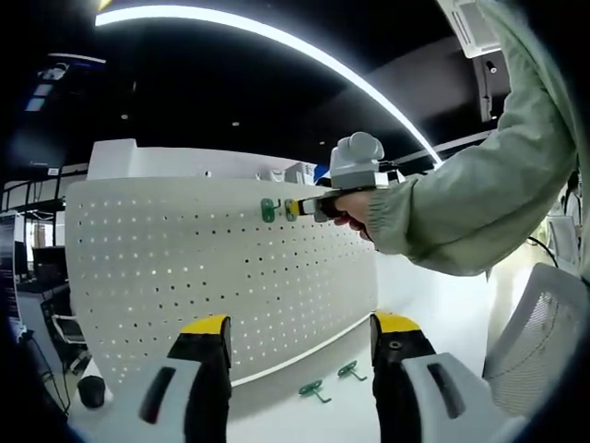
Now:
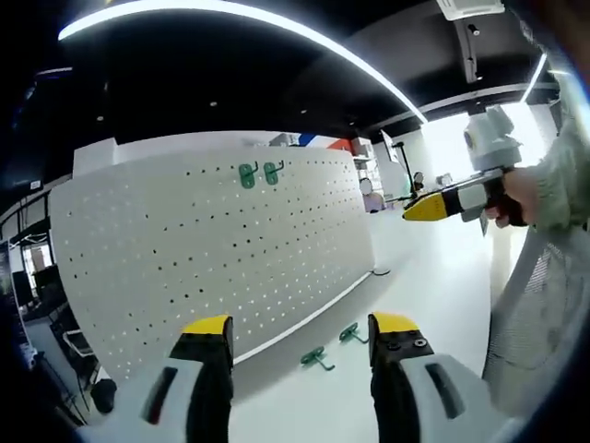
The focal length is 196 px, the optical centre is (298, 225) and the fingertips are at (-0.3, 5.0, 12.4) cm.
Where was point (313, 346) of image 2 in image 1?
[311, 379]
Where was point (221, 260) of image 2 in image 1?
[231, 289]
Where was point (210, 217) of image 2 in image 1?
[223, 242]
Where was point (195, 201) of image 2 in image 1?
[211, 227]
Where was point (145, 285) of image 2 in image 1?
[152, 301]
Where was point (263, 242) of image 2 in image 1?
[272, 274]
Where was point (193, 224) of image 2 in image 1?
[207, 249]
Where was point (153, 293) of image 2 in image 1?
[160, 310]
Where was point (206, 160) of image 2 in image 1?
[228, 187]
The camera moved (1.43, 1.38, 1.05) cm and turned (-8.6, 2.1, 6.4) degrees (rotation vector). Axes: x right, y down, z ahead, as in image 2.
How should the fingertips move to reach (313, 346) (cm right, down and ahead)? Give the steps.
Match in image 1: (311, 379)
Lens distortion: too large to triangulate
Depth ≈ 29.7 cm
Right of the camera ≈ 2.6 cm
Down from the camera ≈ 21.2 cm
From the fingertips = (right, down, depth) − fingertips = (2.6, 21.2, 29.7) − (-0.3, 5.0, 12.4) = (2.9, 16.2, 17.3) cm
Between the fingers? no
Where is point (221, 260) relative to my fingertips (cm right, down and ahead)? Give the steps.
Match in image 1: (231, 289)
Lens distortion: too large to triangulate
Depth ≈ 28.6 cm
Right of the camera ≈ -12.1 cm
Down from the camera ≈ 5.5 cm
From the fingertips = (right, down, depth) − fingertips = (-12.1, 5.5, 28.6) − (-0.3, 5.0, 12.4) = (-11.8, 0.5, 16.2) cm
Between the fingers? no
